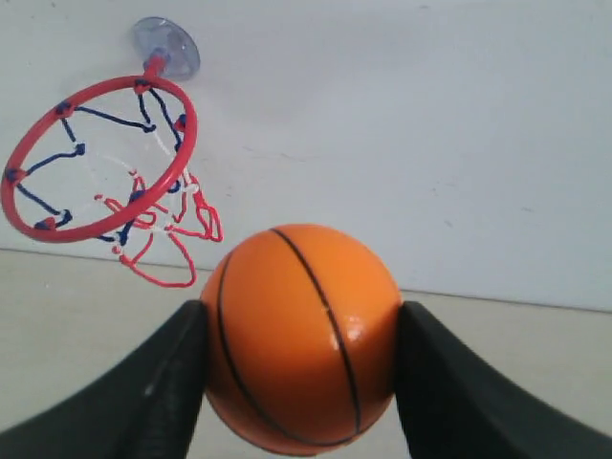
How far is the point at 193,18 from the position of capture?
0.789 ft

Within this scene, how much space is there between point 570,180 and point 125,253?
396 millimetres

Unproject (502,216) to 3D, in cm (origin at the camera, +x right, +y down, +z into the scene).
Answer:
(12.3, 0.4, 29.6)

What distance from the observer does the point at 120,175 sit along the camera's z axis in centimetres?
33.8

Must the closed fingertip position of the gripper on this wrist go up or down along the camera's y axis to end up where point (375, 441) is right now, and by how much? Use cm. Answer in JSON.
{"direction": "down", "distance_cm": 12.4}

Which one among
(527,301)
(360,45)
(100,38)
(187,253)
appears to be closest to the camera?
(360,45)

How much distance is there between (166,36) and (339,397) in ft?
0.701

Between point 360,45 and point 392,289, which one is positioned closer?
point 392,289

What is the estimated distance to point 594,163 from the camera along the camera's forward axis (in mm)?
248

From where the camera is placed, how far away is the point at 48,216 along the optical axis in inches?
17.33

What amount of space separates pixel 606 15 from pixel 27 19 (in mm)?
291

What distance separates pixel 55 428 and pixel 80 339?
16.53 inches

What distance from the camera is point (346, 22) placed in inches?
8.72

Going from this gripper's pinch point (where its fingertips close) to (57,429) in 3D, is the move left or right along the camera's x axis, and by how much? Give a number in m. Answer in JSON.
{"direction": "left", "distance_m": 0.033}

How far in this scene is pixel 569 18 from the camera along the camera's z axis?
196 millimetres

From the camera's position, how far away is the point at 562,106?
0.747ft

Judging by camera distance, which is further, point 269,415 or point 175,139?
point 175,139

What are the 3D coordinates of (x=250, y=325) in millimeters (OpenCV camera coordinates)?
(-12, 26, 106)

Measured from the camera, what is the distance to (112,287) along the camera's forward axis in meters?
0.472

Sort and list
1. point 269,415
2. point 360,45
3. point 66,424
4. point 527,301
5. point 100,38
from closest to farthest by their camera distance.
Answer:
point 66,424 < point 269,415 < point 360,45 < point 100,38 < point 527,301

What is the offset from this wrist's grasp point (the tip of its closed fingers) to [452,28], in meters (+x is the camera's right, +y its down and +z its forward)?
(0.066, -0.113, 0.091)

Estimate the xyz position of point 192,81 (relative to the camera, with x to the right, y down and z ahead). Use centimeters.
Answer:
(-6.4, -7.4, 27.2)

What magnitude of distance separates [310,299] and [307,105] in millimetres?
178

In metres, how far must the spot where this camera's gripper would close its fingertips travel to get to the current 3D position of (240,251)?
0.027

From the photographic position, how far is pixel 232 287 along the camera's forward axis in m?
0.112

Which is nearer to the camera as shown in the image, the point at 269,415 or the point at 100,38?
the point at 269,415

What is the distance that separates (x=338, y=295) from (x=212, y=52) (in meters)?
0.188
